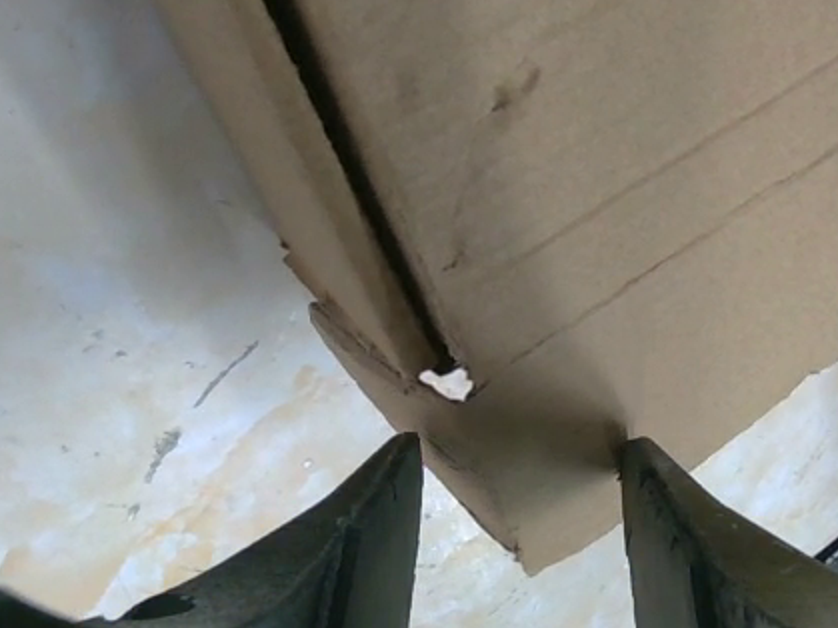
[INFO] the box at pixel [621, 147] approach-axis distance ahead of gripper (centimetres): 1.9
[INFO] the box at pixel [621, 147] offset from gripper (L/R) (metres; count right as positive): 0.013
